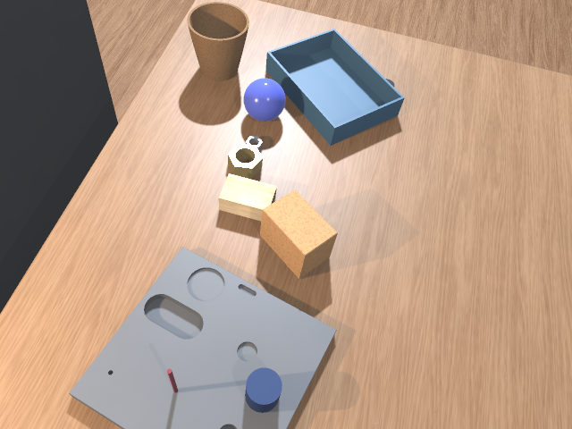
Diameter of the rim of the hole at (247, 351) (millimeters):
21
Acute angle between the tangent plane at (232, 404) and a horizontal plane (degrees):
0
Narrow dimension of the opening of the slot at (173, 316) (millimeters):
32
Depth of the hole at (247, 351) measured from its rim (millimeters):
3
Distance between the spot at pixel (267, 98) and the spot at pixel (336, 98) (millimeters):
126
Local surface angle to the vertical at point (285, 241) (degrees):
1
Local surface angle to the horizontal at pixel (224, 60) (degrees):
80
